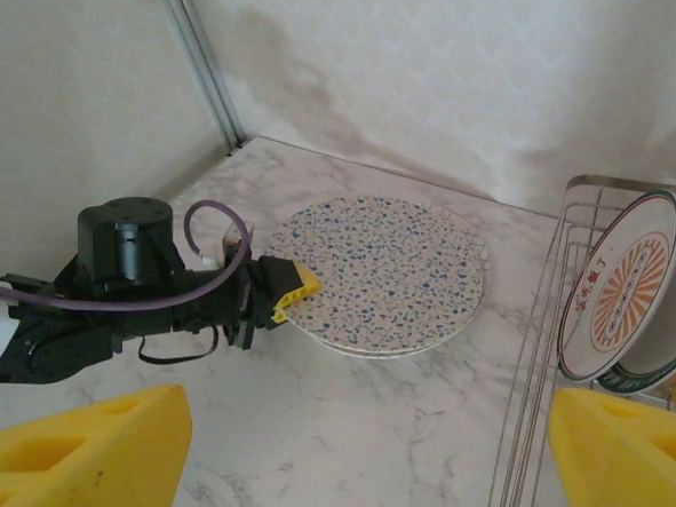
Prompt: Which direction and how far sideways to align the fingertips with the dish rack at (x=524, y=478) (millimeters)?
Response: 134 right

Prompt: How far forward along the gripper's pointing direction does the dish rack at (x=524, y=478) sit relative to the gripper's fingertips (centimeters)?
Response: 19.4

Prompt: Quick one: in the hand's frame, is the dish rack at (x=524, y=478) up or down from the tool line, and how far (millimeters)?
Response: 278 down

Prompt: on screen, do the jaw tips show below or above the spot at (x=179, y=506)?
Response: above

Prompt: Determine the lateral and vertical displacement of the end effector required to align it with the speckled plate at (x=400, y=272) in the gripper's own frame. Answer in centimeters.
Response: 3.6 right, then 18.6 down

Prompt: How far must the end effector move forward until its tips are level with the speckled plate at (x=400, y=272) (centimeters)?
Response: 39.0

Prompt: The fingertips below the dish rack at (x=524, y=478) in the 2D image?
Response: no

